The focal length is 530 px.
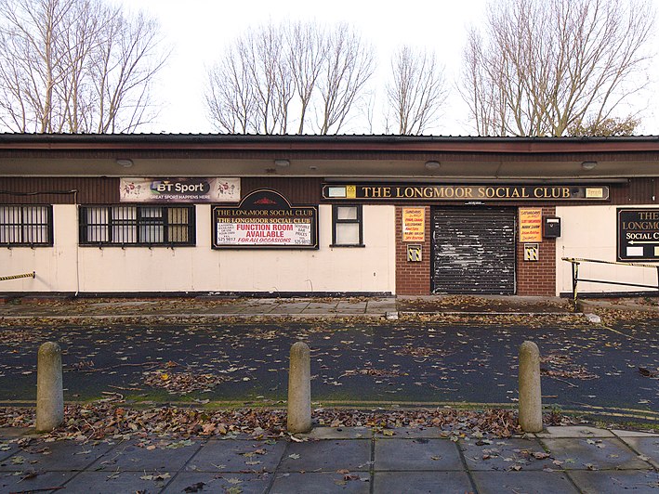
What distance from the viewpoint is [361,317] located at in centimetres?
1161

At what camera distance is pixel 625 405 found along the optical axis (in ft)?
18.4

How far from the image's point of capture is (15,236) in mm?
14850

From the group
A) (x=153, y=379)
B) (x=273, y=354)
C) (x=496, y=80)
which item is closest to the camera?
(x=153, y=379)

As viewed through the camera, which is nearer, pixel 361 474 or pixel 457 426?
pixel 361 474

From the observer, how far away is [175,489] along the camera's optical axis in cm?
378

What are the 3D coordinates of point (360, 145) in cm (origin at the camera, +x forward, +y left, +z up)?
(1327, -78, 256)

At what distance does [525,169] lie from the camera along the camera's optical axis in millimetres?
13803

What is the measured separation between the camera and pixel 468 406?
222 inches

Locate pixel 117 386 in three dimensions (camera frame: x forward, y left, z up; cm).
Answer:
(665, 262, -173)

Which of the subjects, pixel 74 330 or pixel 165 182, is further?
pixel 165 182

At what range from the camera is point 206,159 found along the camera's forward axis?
13.6 m

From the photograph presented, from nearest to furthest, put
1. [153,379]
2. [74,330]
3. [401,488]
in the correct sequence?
[401,488], [153,379], [74,330]

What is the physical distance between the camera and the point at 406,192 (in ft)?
46.9

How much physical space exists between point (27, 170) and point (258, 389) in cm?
1133

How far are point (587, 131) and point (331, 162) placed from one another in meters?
20.2

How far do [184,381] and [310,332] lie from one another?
3658 mm

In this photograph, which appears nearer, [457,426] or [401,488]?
[401,488]

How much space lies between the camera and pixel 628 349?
843 cm

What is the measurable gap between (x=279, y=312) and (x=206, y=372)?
5.03m

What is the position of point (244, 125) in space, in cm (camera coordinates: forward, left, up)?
(3395, 537, 773)

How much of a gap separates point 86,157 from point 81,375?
26.6 ft
